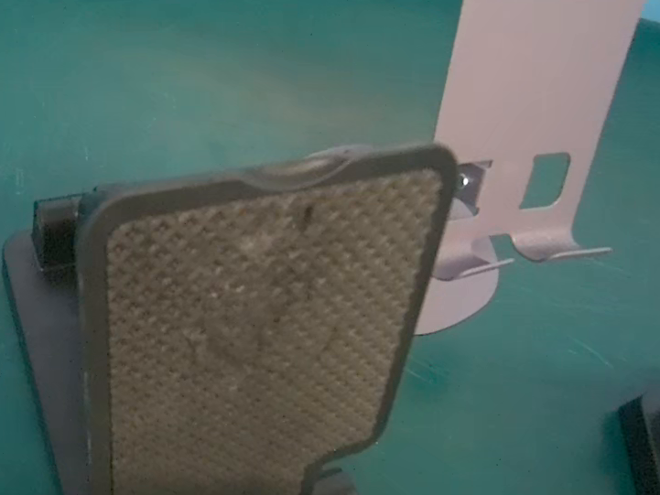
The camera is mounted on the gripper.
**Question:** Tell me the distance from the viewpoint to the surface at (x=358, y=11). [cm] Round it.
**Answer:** I'd estimate 35 centimeters.

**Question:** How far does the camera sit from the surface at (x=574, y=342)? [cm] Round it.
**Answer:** Maybe 25 centimeters.

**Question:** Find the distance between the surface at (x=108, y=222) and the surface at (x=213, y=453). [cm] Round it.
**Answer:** Looks like 5 centimeters.

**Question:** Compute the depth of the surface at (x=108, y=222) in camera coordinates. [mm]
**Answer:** Roughly 83 millimeters.

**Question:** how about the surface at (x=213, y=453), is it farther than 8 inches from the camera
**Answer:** No.

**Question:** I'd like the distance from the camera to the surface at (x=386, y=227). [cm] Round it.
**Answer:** Somewhere near 11 centimeters.

